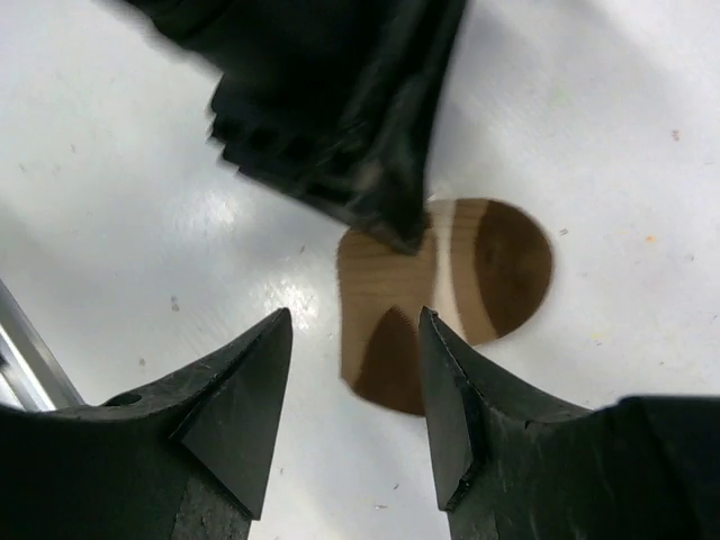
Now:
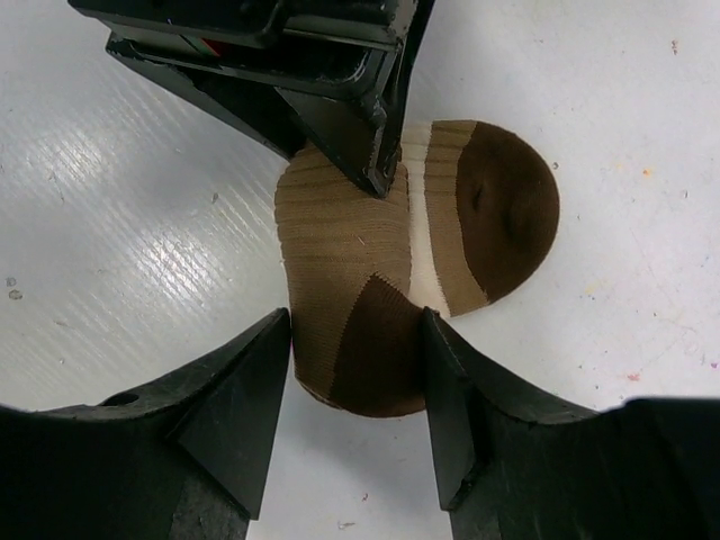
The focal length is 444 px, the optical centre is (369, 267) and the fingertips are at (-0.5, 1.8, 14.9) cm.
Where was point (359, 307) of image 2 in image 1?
[383, 328]
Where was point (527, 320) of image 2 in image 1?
[536, 356]
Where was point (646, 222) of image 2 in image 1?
[650, 280]
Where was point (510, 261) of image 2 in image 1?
[516, 305]
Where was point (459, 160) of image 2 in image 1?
[477, 227]
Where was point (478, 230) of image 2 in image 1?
[491, 279]
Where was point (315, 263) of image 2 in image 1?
[359, 297]
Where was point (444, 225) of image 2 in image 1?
[463, 275]
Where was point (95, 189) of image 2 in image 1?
[228, 242]
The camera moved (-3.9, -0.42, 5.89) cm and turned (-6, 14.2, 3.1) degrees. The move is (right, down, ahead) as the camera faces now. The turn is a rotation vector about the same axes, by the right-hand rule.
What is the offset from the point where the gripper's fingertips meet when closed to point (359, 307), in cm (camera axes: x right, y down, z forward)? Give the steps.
In image 1: (383, 328)
Lens distortion: small
With the camera's turn undone = (383, 328) rotated by (6, -14.2, -3.1) degrees = (274, 284)
Disparity in x = 274 - 359 = -85 px
Pixels from centre = 274 - 369 = -95 px
Depth = (focal length * move right - pixels from centre * move ahead) / disparity = (444 * (-3.9) - (-95) * 5.89) / (-85) = (-1731.6 - (-559.55)) / (-85) = -1172.05 / (-85) = 13.8 cm
Right of the camera = (x - centre x) * depth / focal length = (359 - 369) * 13.8 / 444 = -0.3 cm
Down from the camera = (y - centre y) * depth / focal length = (307 - 267) * 13.8 / 444 = 1.2 cm
From the fingertips = (right, down, depth) - fingertips = (-0.3, 1.2, 13.8) - (-0.5, 1.8, 14.9) = (0.2, -0.6, -1.1) cm
Between the fingers? maybe
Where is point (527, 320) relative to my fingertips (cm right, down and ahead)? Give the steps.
In image 1: (536, 356)
Lens distortion: small
With the camera's turn undone = (536, 356) rotated by (6, -14.2, -3.1) degrees = (420, 299)
Disparity in x = 420 - 527 = -107 px
Pixels from centre = 420 - 369 = 51 px
Depth = (focal length * move right - pixels from centre * move ahead) / disparity = (444 * (-3.9) - 51 * 5.89) / (-107) = (-1731.6 - 300.39) / (-107) = -2031.99 / (-107) = 19.0 cm
Right of the camera = (x - centre x) * depth / focal length = (527 - 369) * 19.0 / 444 = 6.8 cm
Down from the camera = (y - centre y) * depth / focal length = (320 - 267) * 19.0 / 444 = 2.3 cm
From the fingertips = (right, down, depth) - fingertips = (6.8, 2.3, 19.0) - (-0.5, 1.8, 14.9) = (7.3, 0.5, 4.1) cm
Between the fingers? no
